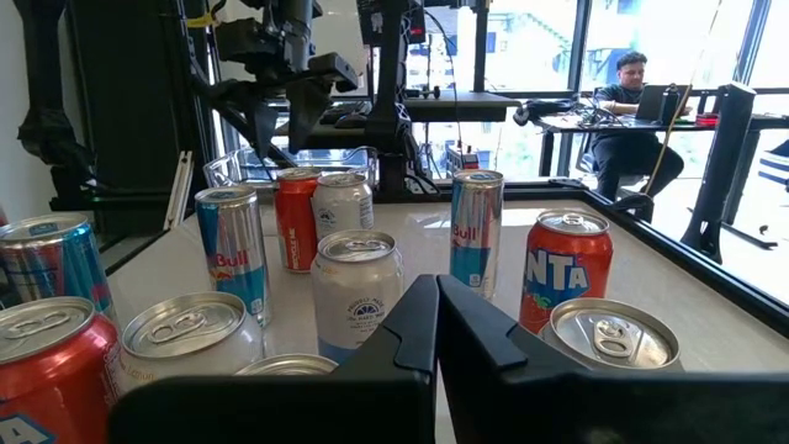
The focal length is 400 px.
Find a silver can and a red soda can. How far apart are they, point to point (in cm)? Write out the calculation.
Silver can: at (195, 334), depth: about 18.7 cm
Red soda can: at (297, 179), depth: about 45.0 cm
Gap across the image: about 10.4 cm
Depth gap = 45.0 - 18.7 = 26.3 cm
Distance = sqrt(gap across the image^2 + depth gap^2) = sqrt(10.4^2 + 26.3^2) = 28.3 cm
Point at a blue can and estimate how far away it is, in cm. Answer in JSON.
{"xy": [51, 259], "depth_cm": 27.9}
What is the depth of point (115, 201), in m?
0.737
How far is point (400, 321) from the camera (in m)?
0.075
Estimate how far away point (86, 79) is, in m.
2.720
